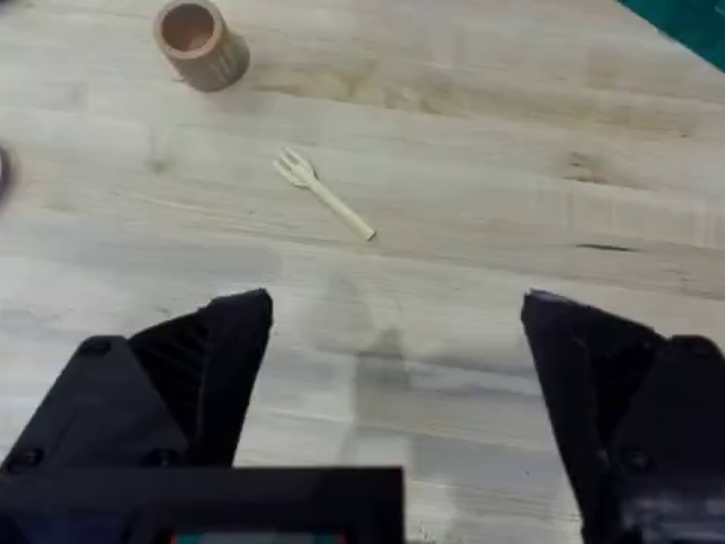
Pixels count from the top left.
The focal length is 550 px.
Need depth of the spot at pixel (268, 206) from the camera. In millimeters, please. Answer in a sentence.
From the viewpoint of this photo, the spot at pixel (268, 206) is 498 mm away.

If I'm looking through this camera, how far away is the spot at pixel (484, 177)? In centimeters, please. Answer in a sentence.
Measured from the camera, the spot at pixel (484, 177) is 49.3 cm away.

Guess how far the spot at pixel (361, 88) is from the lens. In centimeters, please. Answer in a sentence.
From the viewpoint of this photo, the spot at pixel (361, 88) is 51.1 cm away.

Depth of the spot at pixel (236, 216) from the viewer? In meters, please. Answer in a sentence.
Relative to the camera, the spot at pixel (236, 216) sits at a depth of 0.498 m.

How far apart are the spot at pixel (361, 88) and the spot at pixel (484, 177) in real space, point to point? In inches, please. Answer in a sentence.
As the crow flies, the spot at pixel (361, 88) to the spot at pixel (484, 177) is 5.5 in.

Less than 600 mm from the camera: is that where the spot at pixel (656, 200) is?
yes

